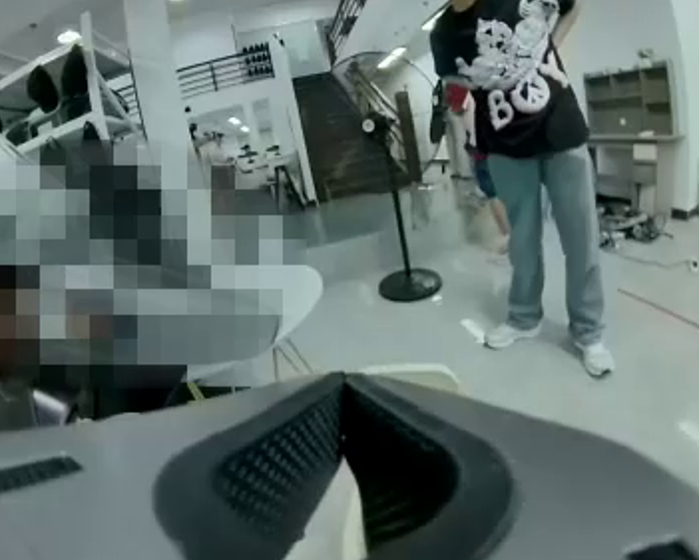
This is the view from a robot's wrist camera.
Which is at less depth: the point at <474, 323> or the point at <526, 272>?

point at <526, 272>

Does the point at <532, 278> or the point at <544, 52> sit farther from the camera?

point at <532, 278>

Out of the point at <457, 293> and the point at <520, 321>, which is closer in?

point at <520, 321>

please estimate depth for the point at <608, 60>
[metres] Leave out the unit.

1.69

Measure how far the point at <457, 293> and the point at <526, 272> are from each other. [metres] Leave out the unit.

0.64

